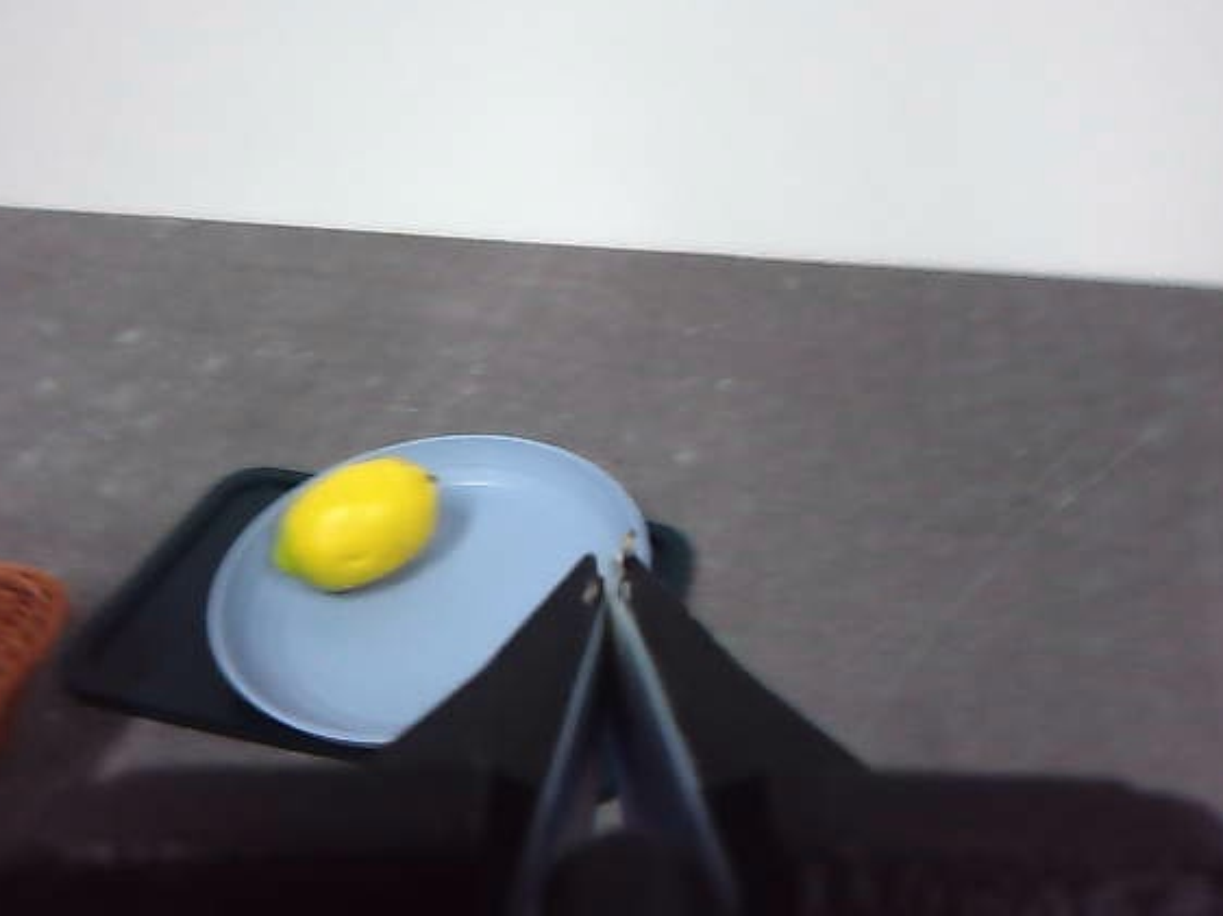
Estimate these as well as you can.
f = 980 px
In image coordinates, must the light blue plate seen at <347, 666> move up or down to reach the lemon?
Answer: up
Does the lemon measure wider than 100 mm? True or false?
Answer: false
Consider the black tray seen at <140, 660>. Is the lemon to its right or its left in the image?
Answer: right
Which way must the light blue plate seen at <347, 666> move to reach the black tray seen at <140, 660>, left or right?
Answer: left
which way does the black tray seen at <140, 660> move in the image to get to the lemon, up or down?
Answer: up
